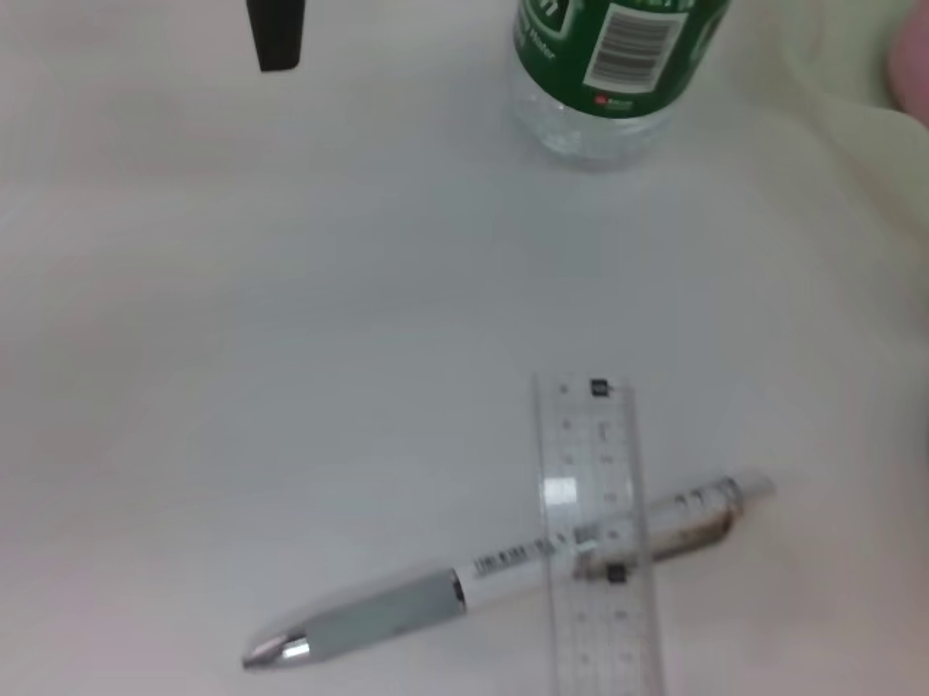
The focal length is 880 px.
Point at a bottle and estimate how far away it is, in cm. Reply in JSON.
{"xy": [601, 68], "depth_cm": 24.9}
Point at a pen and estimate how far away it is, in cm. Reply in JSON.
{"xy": [688, 521], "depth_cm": 24.3}
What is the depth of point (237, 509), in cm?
23.4
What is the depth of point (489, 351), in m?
0.262
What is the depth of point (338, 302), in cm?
26.1
